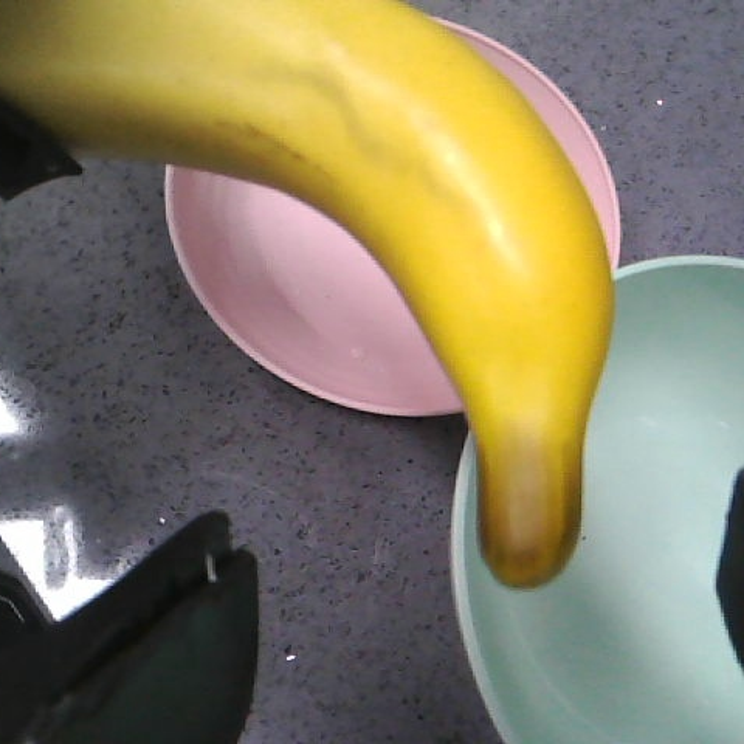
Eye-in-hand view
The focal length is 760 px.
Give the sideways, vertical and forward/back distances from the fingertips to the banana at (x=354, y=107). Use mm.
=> Head 22mm left, 65mm up and 32mm forward.
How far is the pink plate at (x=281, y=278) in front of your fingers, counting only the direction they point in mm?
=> 221mm.
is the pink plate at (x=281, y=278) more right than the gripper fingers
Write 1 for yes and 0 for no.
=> 0
